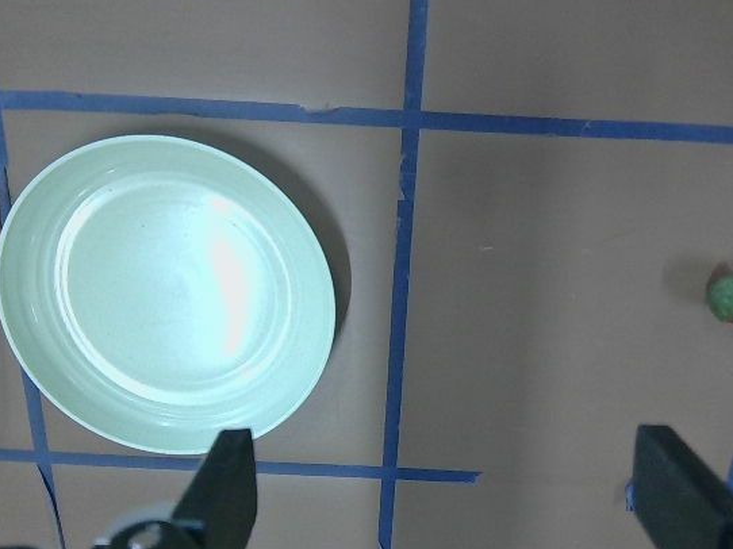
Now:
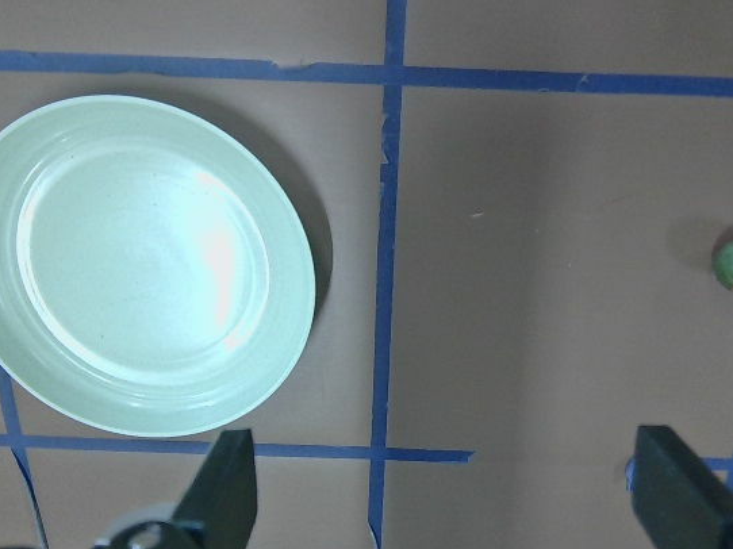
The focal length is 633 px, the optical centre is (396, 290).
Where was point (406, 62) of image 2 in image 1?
[423, 108]
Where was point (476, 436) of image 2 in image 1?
[483, 457]
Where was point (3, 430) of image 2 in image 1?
[30, 446]
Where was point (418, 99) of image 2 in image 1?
[434, 141]
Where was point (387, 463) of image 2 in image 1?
[397, 482]
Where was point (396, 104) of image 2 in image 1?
[414, 146]
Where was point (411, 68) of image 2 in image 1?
[428, 113]
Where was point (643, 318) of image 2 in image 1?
[641, 346]
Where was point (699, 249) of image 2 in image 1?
[695, 282]
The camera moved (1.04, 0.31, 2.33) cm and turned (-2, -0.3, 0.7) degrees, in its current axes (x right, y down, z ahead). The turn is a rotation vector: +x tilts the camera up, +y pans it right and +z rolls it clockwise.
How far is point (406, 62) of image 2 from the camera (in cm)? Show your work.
In image 1: (423, 108)
Lens distortion: small
With the camera's turn undone = (423, 108) rotated by (2, 0.3, -0.7) degrees = (424, 83)
Disparity in y = 83 - 62 = 21 px
Pixels from centre = 83 - 290 = -207 px
Depth = (focal length * move down - pixels from centre * move ahead) / disparity = (633 * 0.31 - (-207) * 2.33) / 21 = (196.23 - (-482.31)) / 21 = 678.54 / 21 = 32.3 cm
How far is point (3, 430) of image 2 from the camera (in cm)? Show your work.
In image 1: (30, 446)
Lens distortion: small
With the camera's turn undone = (30, 446) rotated by (2, 0.3, -0.7) degrees = (39, 427)
Disparity in x = 39 - 3 = 36 px
Pixels from centre = 39 - 396 = -357 px
Depth = (focal length * move right - pixels from centre * move ahead) / disparity = (633 * 1.04 - (-357) * 2.33) / 36 = (658.32 - (-831.81)) / 36 = 1490.13 / 36 = 41.4 cm
